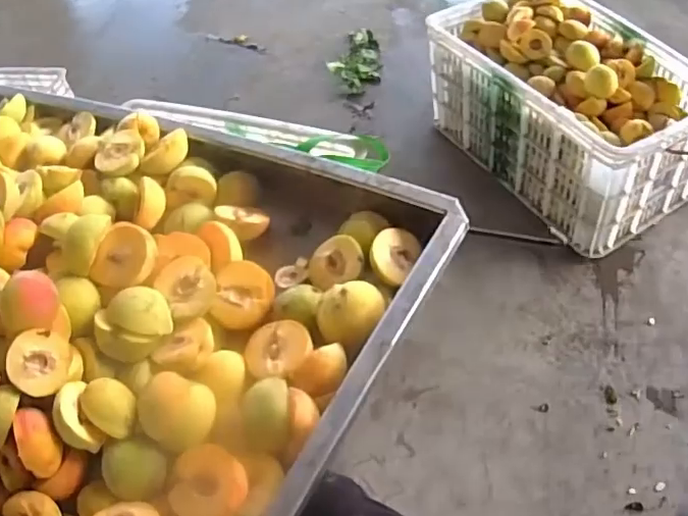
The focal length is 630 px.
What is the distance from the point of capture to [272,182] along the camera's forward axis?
706 mm

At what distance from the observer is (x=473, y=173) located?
1.29 meters

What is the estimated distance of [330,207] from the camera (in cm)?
67.2

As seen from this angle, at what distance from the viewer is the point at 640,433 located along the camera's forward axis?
0.88 m

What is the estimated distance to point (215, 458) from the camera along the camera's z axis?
47.0cm

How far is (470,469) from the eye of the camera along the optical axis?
0.88 m

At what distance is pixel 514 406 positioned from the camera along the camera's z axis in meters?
0.94

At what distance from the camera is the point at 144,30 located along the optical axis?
1.96m

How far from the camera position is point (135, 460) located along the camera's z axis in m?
0.47
